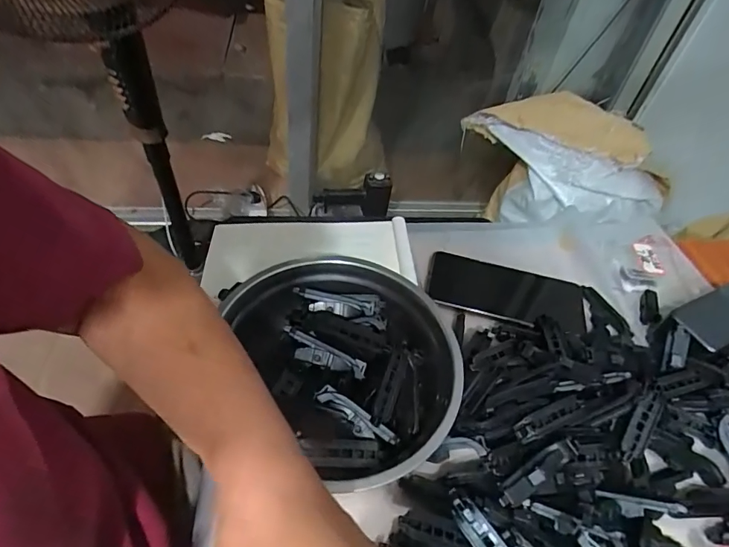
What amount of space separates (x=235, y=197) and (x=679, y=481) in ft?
3.863

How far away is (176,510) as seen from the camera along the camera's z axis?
0.389 metres

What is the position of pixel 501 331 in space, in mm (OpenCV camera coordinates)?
(138, 59, 460)

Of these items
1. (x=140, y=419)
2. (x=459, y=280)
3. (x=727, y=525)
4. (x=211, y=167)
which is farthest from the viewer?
(x=211, y=167)

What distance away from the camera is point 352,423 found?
0.343 metres

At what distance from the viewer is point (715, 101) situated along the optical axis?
1133 millimetres

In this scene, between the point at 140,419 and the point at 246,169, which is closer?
the point at 140,419

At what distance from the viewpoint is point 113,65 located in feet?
2.357

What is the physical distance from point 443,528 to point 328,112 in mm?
1055

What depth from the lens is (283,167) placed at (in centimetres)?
147.9

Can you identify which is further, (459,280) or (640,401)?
(459,280)

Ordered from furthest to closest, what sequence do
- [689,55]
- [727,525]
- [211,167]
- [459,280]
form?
[211,167] > [689,55] > [459,280] > [727,525]

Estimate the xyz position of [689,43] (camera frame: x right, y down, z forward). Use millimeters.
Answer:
(719, -509, 1020)

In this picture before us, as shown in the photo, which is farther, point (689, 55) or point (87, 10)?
point (689, 55)

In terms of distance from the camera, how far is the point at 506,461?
0.351 metres

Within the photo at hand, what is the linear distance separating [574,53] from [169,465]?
129.2 centimetres

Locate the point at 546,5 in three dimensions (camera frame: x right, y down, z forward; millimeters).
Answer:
(442, -652, 1117)

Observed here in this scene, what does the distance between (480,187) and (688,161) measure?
553 mm

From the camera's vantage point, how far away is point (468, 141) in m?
1.238

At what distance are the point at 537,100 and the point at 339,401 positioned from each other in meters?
0.953

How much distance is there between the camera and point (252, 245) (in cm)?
52.0

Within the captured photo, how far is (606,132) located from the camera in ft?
3.314

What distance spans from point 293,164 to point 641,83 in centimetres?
95.6
